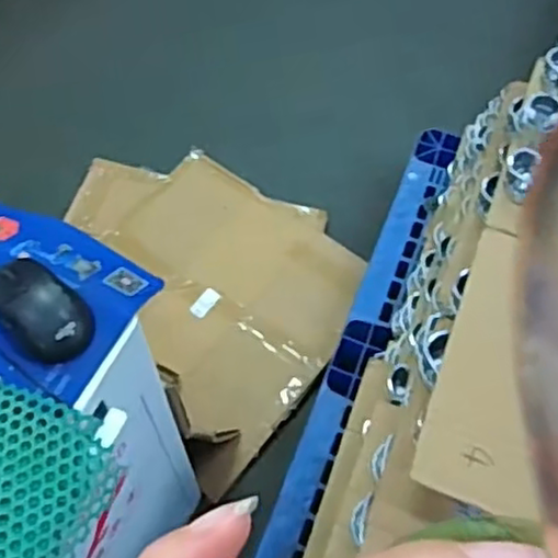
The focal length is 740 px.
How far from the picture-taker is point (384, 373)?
1.111 meters

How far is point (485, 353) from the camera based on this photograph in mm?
980

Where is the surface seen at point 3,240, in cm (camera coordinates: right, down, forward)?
(-26.0, -3.7, 70.2)

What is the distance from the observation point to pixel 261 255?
1.457 m

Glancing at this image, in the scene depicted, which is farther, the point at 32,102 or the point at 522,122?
the point at 32,102

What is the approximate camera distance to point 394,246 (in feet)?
4.469

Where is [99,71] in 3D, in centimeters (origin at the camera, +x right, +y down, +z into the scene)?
(-46.1, -52.9, 185.3)

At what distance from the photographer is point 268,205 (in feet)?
4.996

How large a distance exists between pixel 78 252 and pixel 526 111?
0.758 metres

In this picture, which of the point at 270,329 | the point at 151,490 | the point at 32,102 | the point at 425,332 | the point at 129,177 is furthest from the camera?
the point at 32,102

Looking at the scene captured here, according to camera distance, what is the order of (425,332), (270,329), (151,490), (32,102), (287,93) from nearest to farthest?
(151,490) → (425,332) → (270,329) → (32,102) → (287,93)

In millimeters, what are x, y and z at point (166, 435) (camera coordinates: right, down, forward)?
(-137, 187, 928)

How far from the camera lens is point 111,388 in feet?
2.216

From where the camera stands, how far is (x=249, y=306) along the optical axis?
1.415m

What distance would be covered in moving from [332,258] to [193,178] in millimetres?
347

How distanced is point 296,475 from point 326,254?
44.7 centimetres

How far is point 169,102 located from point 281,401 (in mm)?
942

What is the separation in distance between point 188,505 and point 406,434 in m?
0.366

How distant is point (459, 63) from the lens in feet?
6.446

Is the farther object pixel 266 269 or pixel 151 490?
pixel 266 269

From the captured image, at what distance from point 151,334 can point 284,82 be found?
88.5cm

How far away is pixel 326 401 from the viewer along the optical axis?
1223mm

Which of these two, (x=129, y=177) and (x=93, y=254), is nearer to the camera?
(x=93, y=254)
